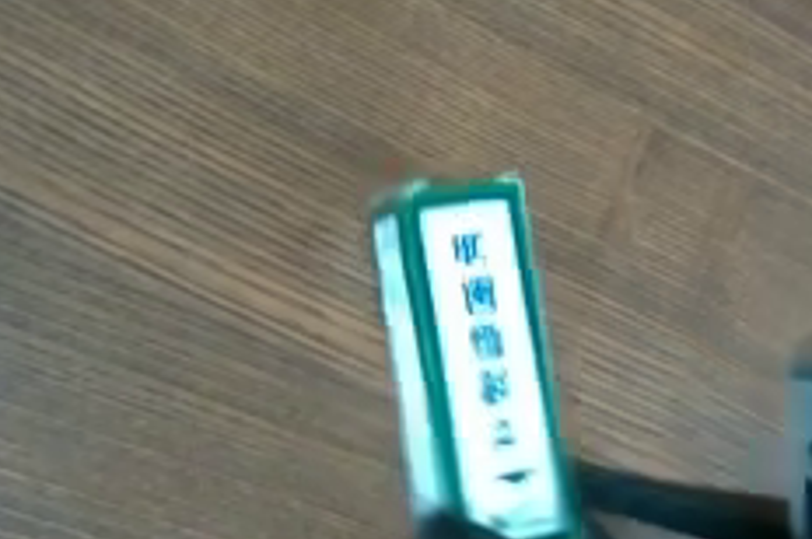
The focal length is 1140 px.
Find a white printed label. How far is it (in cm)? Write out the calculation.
Location: (477, 292)
Endpoints: (445, 379), (535, 365)
Apparent size = sqrt((535 - 445)**2 + (379 - 365)**2) = 91 px
Physical size ~ 2.3 cm
Depth = focal length * physical size / apparent size = 1140 * 2.3 / 91 = 28.8 cm
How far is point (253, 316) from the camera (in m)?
0.284
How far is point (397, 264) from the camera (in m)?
0.276
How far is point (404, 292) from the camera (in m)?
0.275
